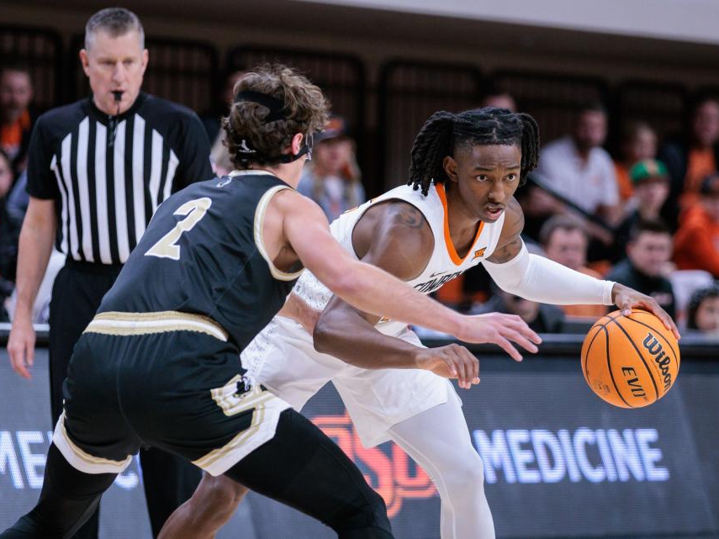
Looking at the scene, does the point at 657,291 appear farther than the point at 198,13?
No

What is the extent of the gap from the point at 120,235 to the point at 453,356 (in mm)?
2588

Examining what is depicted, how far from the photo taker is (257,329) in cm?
625

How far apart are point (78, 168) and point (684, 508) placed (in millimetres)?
4371

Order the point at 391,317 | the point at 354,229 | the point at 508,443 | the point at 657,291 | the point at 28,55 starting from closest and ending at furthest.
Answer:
the point at 391,317 < the point at 354,229 < the point at 508,443 < the point at 657,291 < the point at 28,55

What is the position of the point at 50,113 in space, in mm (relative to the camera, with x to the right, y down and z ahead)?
(-1241, -629, 8508)

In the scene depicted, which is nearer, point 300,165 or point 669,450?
point 300,165

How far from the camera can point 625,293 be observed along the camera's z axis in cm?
832

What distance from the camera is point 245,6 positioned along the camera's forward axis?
58.7ft

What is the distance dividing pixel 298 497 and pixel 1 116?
32.6 feet

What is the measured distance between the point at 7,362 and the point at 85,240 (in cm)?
169

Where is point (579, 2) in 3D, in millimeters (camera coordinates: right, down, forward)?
(1923, -2335, 18501)

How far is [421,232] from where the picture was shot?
7.24 meters

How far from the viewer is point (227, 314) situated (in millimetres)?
6027

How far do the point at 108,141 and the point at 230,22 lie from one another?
10.7 m

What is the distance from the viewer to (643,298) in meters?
8.19

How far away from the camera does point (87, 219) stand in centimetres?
832

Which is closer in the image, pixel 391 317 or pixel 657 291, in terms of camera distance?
pixel 391 317

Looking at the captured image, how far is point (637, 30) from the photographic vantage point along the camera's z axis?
62.4ft

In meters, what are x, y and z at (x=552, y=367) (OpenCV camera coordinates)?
(1.03, 0.52, 11.27)

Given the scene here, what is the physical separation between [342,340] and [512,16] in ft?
38.6

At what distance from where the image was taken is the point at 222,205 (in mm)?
6126

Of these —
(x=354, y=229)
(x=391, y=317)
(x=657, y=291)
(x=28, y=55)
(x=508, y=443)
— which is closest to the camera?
(x=391, y=317)
